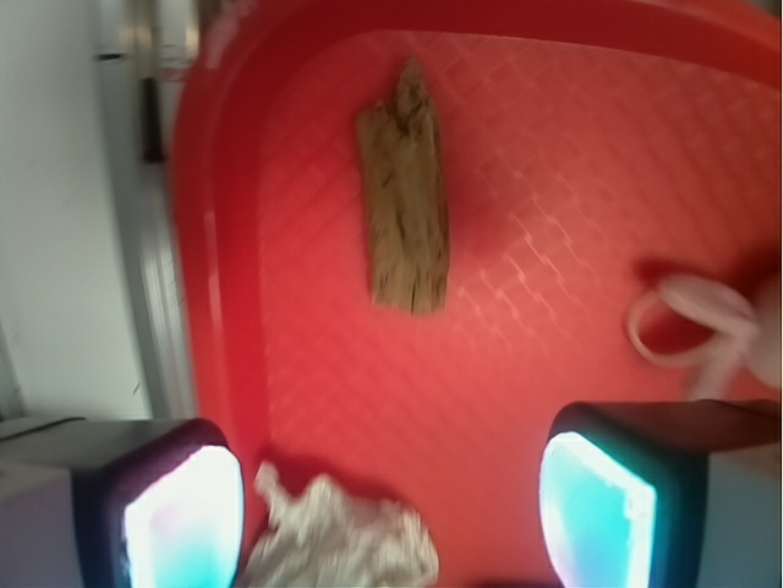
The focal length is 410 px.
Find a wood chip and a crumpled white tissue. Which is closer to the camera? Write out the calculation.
Wood chip: pixel (404, 194), depth ≈ 11.2 cm
Crumpled white tissue: pixel (343, 539), depth ≈ 14.1 cm
Compare the depths: 11.2 < 14.1
Closer: wood chip
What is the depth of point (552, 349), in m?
0.138
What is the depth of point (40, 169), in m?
0.124
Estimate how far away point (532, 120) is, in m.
0.114
